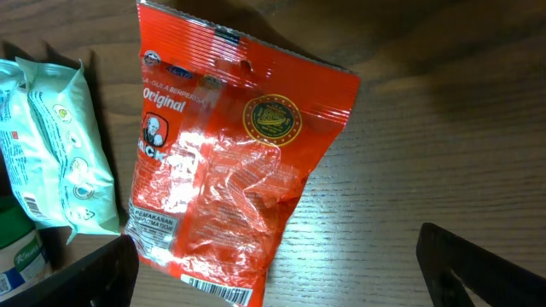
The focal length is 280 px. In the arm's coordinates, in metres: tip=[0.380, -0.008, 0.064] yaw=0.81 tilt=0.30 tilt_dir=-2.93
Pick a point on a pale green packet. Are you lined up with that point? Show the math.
Pale green packet: pixel (61, 179)
Going straight down, the gripper lands at: (296, 191)
Gap right in the image ≈ -0.163 m
Gap up in the image ≈ -0.010 m, ignoring height (the point only appears above the landing spot because of the viewpoint)
Image right, in the arm's axes = (cos(yaw), sin(yaw)) = (cos(0.81), sin(0.81)) = (0.689, 0.724)
Image up, in the arm's axes = (-sin(yaw), cos(yaw)) = (-0.724, 0.689)
Move = gap right · image right + gap up · image up = -0.163 · (0.689, 0.724) + (-0.010) · (-0.724, 0.689) = (-0.105, -0.125) m
Goal = tip + move = (0.380, -0.008) + (-0.105, -0.125) = (0.275, -0.133) m
Distance to move = √((-0.105)² + (-0.125)²) = 0.163 m
Lined up (within 0.02 m)? 0.163 ≥ 0.02, so no
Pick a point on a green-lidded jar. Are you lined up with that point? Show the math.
Green-lidded jar: pixel (26, 268)
Going straight down, the gripper lands at: (296, 191)
Gap right in the image ≈ -0.208 m
Gap up in the image ≈ -0.086 m
Image right, in the arm's axes = (cos(yaw), sin(yaw)) = (cos(0.81), sin(0.81)) = (0.689, 0.724)
Image up, in the arm's axes = (-sin(yaw), cos(yaw)) = (-0.724, 0.689)
Move = gap right · image right + gap up · image up = -0.208 · (0.689, 0.724) + (-0.086) · (-0.724, 0.689) = (-0.081, -0.210) m
Goal = tip + move = (0.380, -0.008) + (-0.081, -0.210) = (0.299, -0.218) m
Distance to move = √((-0.081)² + (-0.210)²) = 0.225 m
Lined up (within 0.02 m)? 0.225 ≥ 0.02, so no
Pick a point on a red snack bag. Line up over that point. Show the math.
Red snack bag: pixel (249, 105)
Going straight down, the gripper lands at: (296, 191)
Gap right in the image ≈ -0.024 m
Gap up in the image ≈ 0.045 m
Image right, in the arm's axes = (cos(yaw), sin(yaw)) = (cos(0.81), sin(0.81)) = (0.689, 0.724)
Image up, in the arm's axes = (-sin(yaw), cos(yaw)) = (-0.724, 0.689)
Move = gap right · image right + gap up · image up = -0.024 · (0.689, 0.724) + 0.045 · (-0.724, 0.689) = (-0.049, 0.014) m
Goal = tip + move = (0.380, -0.008) + (-0.049, 0.014) = (0.331, 0.006) m
Distance to move = √((-0.049)² + 0.014²) = 0.051 m
Lined up before moving (within 0.02 m)? 0.051 ≥ 0.02, so no
